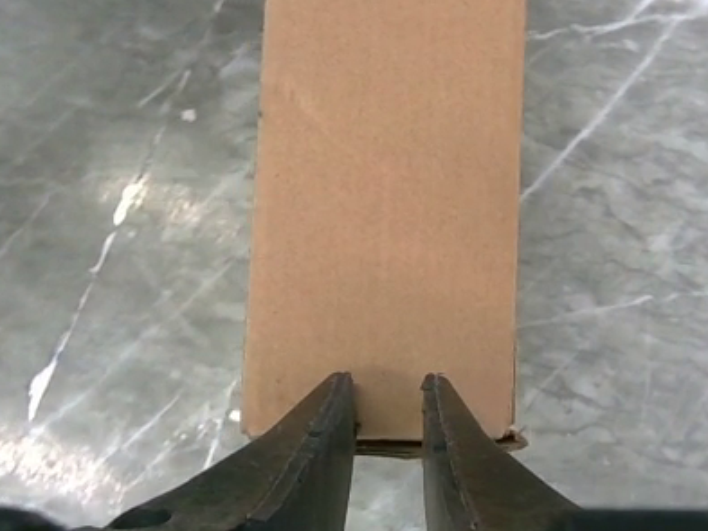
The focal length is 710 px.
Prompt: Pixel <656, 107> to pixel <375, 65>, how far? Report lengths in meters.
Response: 0.255 m

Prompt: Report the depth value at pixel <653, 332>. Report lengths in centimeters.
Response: 35.4 cm

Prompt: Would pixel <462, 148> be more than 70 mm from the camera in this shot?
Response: yes

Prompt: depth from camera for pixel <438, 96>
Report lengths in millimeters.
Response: 168 mm

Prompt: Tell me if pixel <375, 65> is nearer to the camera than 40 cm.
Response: yes

